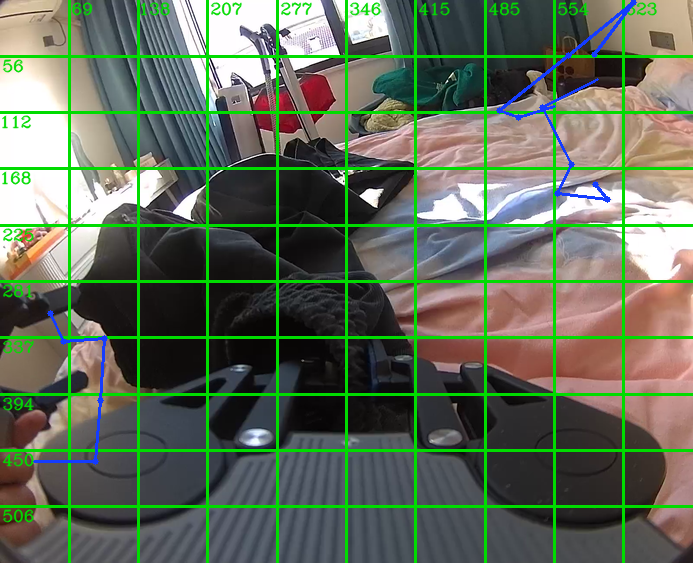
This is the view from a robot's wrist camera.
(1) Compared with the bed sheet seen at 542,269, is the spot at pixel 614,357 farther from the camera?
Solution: no
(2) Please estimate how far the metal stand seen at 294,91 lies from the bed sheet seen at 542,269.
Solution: 120.4 centimeters
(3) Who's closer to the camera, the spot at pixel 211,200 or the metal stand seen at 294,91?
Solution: The spot at pixel 211,200 is closest.
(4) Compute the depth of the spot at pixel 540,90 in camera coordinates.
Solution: Looks like 110.7 centimeters.
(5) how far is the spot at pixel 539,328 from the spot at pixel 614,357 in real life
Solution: I'd say 6.4 centimeters.
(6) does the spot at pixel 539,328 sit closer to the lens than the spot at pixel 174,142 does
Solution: yes
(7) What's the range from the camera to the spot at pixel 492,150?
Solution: The camera is 50.3 centimeters from the spot at pixel 492,150.
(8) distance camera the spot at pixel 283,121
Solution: 133.1 centimeters, roughly.
